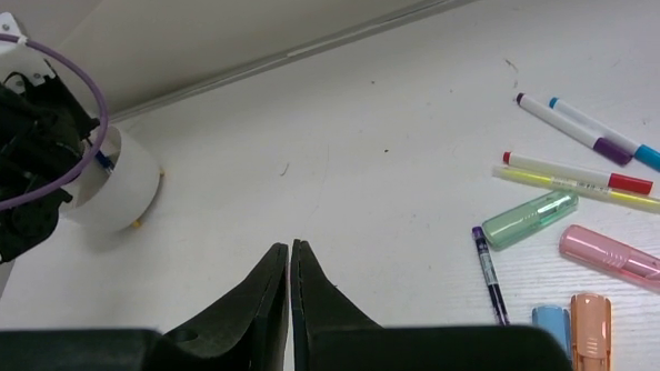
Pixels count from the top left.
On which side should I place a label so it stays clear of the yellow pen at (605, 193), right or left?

left

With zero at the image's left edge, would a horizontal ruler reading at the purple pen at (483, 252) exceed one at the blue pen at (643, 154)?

no

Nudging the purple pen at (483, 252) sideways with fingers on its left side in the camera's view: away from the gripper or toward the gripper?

away from the gripper

